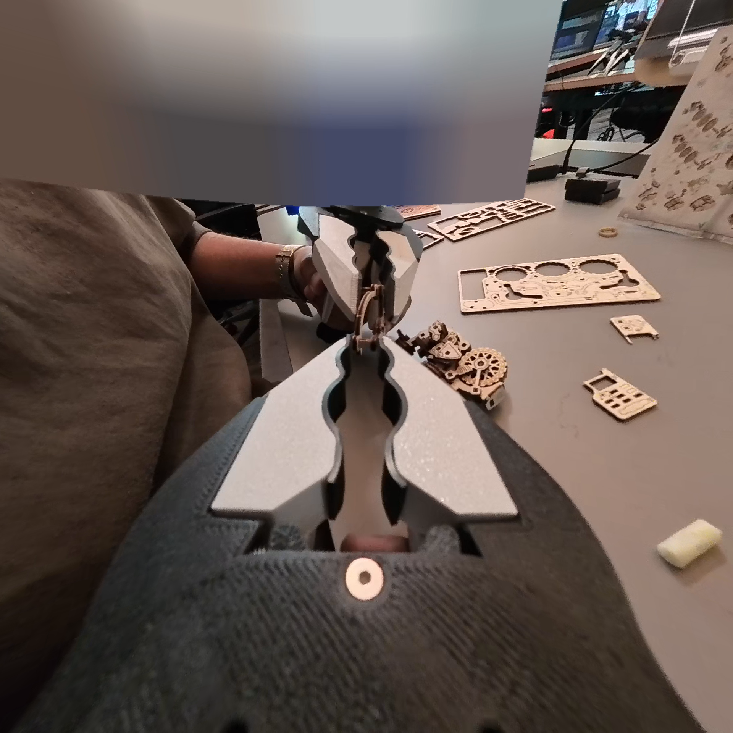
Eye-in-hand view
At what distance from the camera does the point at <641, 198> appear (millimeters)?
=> 353 mm, roughly.
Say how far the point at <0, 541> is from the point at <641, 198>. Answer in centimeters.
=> Approximately 56 cm.
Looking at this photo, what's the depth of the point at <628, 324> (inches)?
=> Roughly 10 in from the viewpoint.
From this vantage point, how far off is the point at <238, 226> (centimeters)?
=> About 111 cm.
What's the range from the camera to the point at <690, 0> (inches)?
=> It's 13 in away.
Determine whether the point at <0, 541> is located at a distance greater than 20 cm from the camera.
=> no
